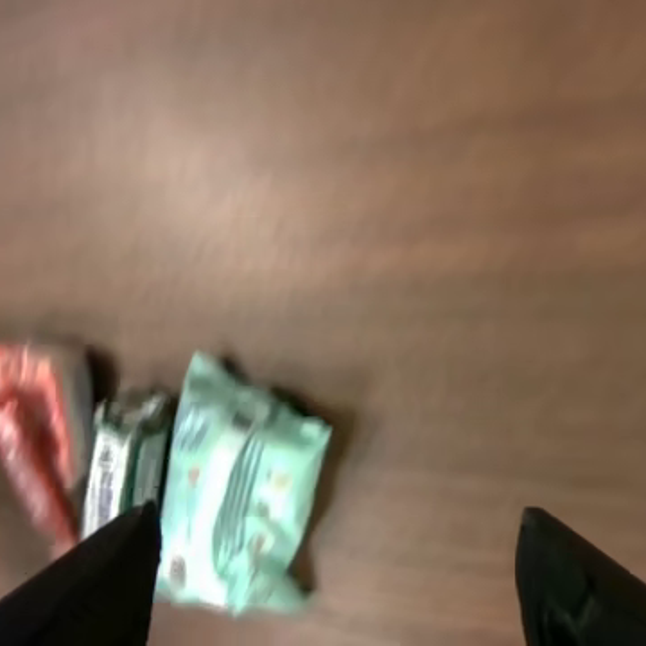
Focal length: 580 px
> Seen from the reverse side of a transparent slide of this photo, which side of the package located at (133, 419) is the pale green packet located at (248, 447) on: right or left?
left
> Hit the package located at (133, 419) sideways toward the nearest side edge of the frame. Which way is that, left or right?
left
